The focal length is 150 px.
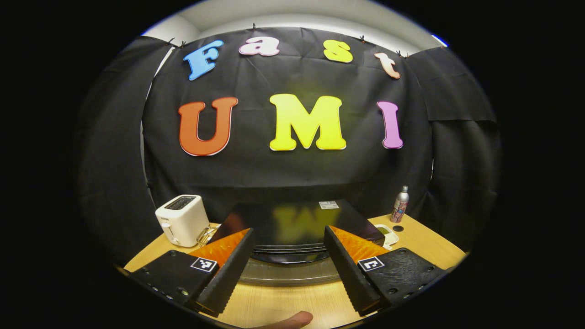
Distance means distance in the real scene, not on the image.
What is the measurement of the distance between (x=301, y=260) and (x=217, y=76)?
2.691 ft

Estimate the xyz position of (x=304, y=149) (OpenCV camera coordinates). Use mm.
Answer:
(58, -84, 579)

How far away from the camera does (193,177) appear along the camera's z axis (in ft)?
1.810

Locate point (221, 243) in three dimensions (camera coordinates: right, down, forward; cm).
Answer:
(-5.9, 7.3, 9.9)

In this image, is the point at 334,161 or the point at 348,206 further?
the point at 334,161

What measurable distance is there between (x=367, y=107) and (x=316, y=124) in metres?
0.291

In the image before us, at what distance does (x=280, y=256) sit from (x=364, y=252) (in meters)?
0.144

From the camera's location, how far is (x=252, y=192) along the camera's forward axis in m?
0.582

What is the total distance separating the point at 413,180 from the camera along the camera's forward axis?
63.6cm

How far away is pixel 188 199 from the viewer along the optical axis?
449 mm

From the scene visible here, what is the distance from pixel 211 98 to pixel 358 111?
2.227ft

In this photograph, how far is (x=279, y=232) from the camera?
0.783 feet

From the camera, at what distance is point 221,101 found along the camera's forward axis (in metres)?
0.531

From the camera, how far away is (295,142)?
578 millimetres

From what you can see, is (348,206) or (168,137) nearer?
(348,206)

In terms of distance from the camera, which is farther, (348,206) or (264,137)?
(264,137)

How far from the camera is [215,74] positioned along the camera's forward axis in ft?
1.651
